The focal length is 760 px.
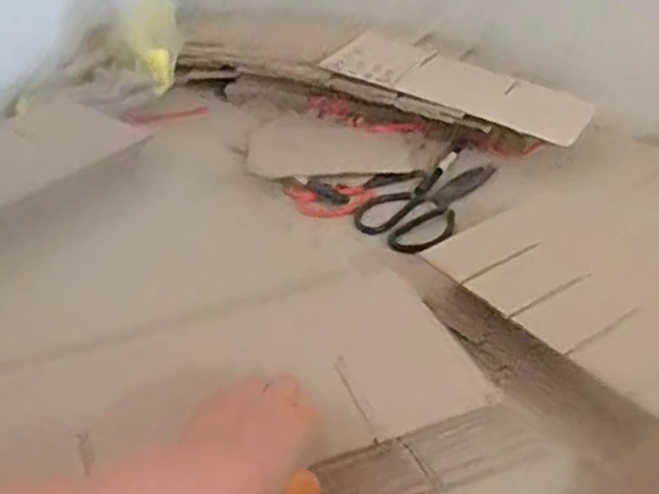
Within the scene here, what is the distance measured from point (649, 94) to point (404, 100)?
30.2 centimetres

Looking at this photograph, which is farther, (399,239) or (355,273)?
(399,239)

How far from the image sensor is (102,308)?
26.47 inches

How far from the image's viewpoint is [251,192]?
2.850ft

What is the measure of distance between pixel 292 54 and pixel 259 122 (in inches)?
6.09

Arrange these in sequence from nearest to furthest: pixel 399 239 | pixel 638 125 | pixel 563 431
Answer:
1. pixel 563 431
2. pixel 399 239
3. pixel 638 125

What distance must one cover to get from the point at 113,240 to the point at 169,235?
5.5cm

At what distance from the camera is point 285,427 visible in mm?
451

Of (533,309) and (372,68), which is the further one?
(372,68)

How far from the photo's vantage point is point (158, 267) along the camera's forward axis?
75.9 centimetres

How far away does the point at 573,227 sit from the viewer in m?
0.720

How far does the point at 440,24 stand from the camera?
1037 millimetres

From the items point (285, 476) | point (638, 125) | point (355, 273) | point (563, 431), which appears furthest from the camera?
point (638, 125)

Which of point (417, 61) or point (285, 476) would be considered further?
point (417, 61)

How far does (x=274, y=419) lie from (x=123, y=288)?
1.012 feet

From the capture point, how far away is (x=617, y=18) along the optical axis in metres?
0.908

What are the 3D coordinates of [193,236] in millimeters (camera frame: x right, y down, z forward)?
(-139, -9, 807)

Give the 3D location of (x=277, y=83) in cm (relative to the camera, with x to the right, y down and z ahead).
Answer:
(-6.7, -21.5, 105.3)

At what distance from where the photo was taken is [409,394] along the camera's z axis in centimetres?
58.1

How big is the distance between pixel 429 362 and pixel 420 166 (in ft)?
1.163

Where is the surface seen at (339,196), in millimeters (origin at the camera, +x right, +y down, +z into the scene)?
(13, -54, 859)

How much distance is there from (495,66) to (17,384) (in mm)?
713

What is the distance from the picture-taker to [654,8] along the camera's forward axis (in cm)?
88.3
